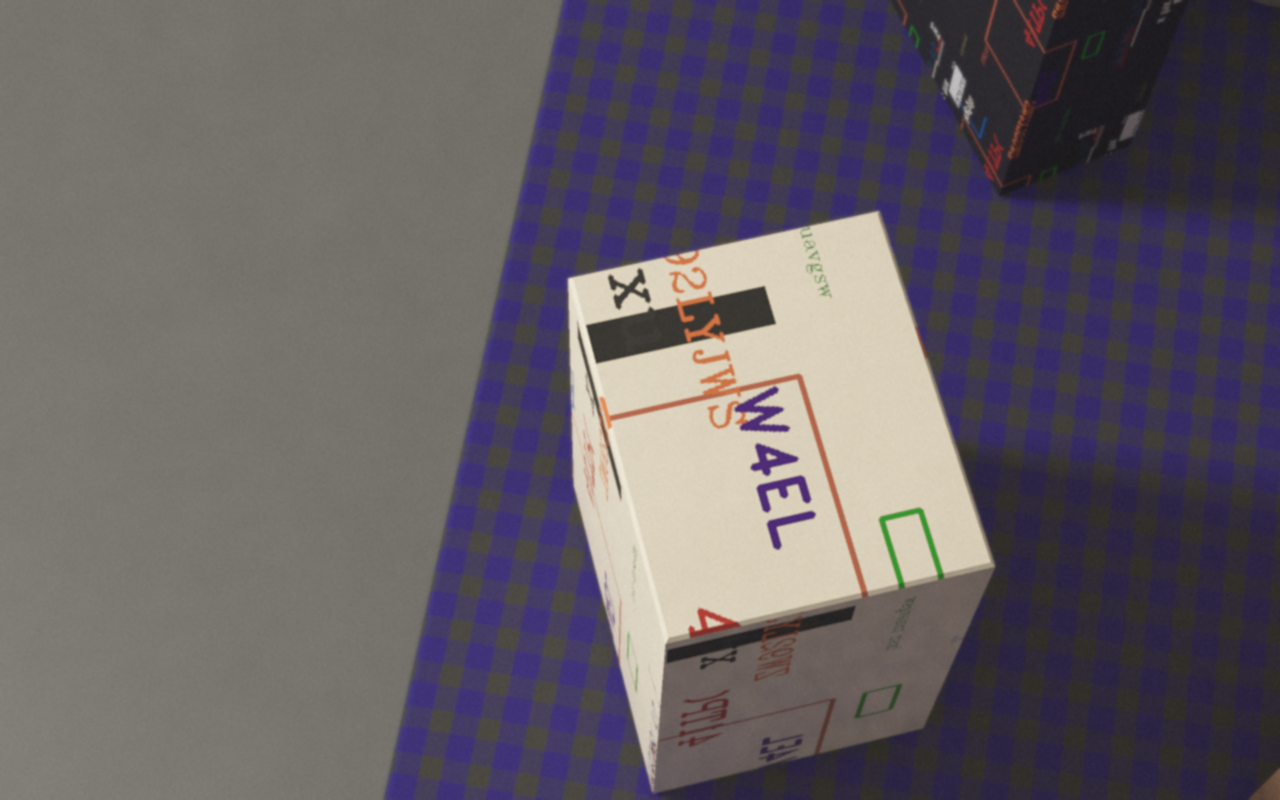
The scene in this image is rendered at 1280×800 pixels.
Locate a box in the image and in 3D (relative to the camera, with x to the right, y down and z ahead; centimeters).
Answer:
[770, 498], at (2.5, 1.9, 46.5)

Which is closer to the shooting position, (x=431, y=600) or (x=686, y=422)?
(x=686, y=422)

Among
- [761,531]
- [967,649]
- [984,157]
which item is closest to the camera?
[761,531]

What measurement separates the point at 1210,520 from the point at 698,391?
6.81 inches

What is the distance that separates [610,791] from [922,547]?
0.426 feet

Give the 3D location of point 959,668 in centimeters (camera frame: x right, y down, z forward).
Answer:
(7.5, 6.3, 57.1)

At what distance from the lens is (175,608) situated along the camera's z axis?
4.760 feet

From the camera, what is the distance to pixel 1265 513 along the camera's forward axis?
1.928 ft

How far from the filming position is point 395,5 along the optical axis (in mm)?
1623

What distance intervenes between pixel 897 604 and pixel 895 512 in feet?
0.060

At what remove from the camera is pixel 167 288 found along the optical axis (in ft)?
5.039

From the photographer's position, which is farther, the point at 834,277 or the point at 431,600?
the point at 431,600

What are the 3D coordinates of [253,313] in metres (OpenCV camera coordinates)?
(-0.245, -0.055, 1.530)

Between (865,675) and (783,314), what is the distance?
0.083 m

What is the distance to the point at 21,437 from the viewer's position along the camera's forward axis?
4.900 feet

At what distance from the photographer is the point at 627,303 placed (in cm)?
48.1

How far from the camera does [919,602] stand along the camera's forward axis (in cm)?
47.0

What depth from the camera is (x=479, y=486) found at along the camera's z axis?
0.587 metres
